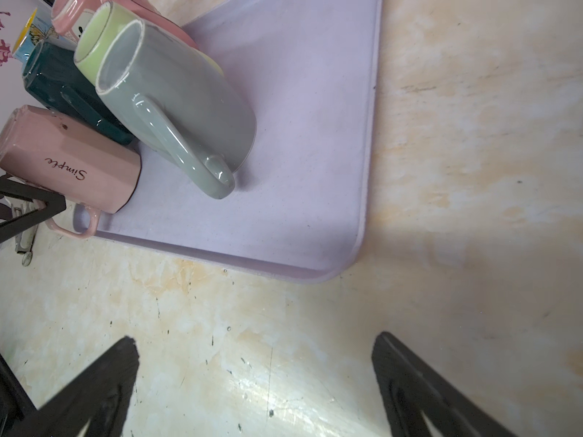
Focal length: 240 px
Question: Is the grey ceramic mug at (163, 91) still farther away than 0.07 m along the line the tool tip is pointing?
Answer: yes

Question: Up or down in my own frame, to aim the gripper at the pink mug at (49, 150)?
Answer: up

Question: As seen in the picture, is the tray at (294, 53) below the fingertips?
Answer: no

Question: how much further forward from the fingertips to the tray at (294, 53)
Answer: 19.1 cm

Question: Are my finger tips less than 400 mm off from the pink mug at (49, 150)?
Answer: yes

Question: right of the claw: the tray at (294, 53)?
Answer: yes

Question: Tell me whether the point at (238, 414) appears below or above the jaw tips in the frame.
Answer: below

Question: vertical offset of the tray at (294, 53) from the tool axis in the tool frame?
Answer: up 10.7 cm

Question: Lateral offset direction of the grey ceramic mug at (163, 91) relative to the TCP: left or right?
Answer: left

